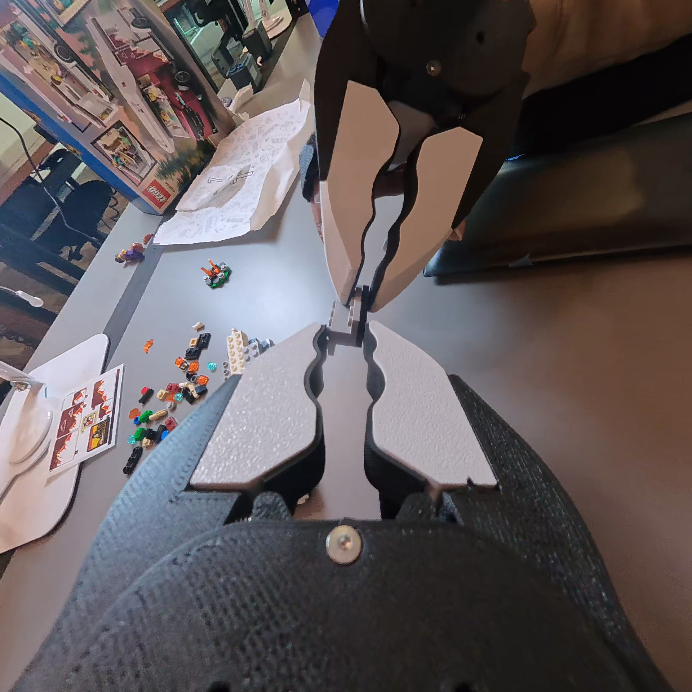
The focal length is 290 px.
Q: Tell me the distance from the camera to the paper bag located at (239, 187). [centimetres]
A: 41.7
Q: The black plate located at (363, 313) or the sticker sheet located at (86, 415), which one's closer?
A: black plate
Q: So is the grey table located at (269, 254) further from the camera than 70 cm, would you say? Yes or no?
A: No
